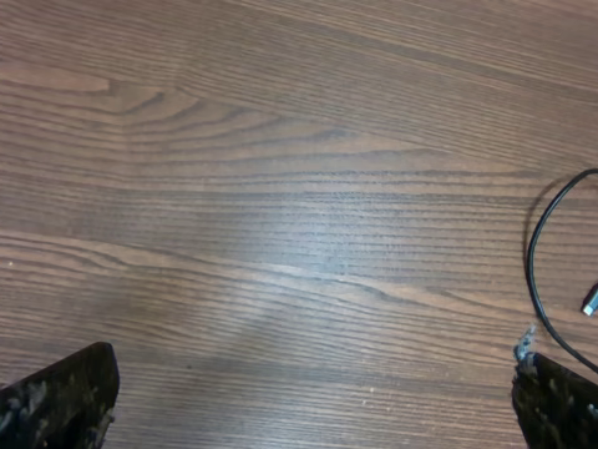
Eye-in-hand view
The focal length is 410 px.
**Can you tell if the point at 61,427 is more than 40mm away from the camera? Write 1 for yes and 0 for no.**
1

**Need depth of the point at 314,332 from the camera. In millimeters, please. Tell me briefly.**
Measured from the camera, the point at 314,332 is 310mm away.

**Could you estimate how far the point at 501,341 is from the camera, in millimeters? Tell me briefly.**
The distance between the lens and the point at 501,341 is 332mm.

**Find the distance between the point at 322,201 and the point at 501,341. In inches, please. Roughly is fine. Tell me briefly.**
distance from the point at 322,201 to the point at 501,341 is roughly 8in

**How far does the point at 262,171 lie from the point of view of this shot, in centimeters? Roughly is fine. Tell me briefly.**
The distance from the camera to the point at 262,171 is 32cm.

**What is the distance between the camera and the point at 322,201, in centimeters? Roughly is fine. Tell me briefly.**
The point at 322,201 has a depth from the camera of 33cm.

